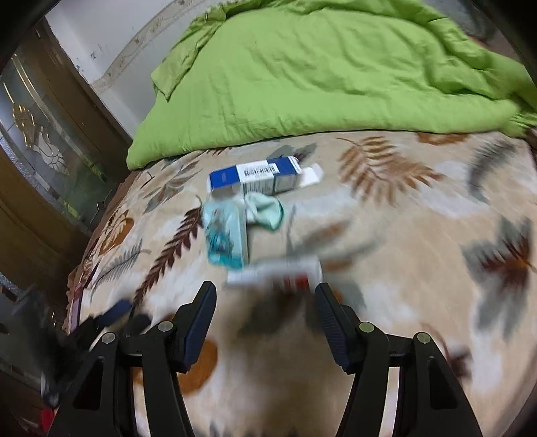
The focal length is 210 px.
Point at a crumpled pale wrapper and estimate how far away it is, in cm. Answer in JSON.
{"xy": [265, 210], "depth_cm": 22.7}
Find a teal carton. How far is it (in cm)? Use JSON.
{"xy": [225, 235], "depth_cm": 21.6}
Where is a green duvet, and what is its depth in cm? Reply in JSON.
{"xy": [319, 74], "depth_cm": 30.7}
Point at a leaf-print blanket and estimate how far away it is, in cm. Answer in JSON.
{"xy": [403, 215], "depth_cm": 17.4}
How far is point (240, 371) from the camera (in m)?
0.160
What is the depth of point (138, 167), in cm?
58.5
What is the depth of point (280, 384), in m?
0.142
